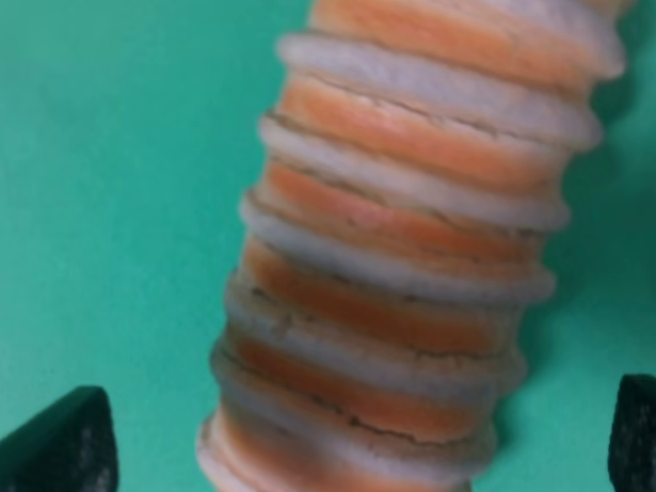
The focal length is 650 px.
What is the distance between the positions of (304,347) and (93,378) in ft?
0.275

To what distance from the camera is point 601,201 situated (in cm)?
14.5

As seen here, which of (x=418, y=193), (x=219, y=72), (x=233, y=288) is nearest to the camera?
(x=418, y=193)

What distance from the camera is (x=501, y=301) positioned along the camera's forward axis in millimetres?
113

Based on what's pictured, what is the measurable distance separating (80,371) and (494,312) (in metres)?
0.114

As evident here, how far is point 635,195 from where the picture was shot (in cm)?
14.3

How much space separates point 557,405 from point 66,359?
0.126 meters

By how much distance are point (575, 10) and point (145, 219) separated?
0.108 metres

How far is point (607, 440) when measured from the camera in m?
0.157

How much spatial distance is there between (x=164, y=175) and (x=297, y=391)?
0.226 feet

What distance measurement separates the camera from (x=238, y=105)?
15.3cm

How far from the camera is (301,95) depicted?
11.3 centimetres

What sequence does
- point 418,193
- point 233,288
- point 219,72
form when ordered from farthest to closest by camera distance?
1. point 219,72
2. point 233,288
3. point 418,193

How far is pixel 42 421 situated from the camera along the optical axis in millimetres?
93

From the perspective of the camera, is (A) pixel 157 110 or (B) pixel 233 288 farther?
(A) pixel 157 110

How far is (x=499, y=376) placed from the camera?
4.73 inches

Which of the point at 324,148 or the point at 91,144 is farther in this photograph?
the point at 91,144

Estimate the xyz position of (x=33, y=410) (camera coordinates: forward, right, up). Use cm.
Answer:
(17.9, -8.0, -4.5)

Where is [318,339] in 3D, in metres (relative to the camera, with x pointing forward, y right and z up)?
(0.115, -0.002, -0.017)

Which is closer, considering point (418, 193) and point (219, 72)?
point (418, 193)

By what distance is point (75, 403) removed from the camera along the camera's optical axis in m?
0.098

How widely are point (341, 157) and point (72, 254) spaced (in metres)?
0.092

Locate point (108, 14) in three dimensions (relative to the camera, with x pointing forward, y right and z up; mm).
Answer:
(153, -51, 54)
